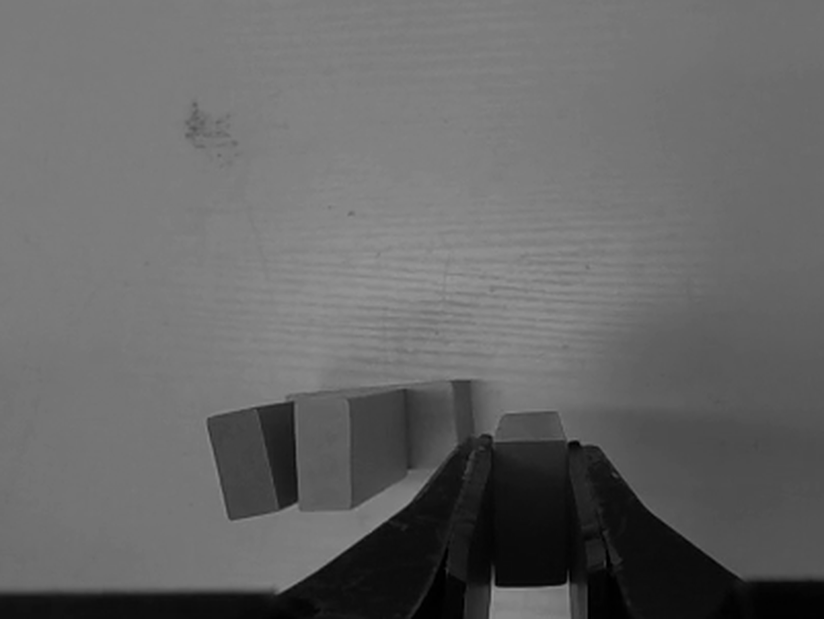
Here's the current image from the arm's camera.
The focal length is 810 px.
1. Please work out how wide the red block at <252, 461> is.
My estimate is 1.8 cm.
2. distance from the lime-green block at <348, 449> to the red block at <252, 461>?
They're about 2.3 cm apart.
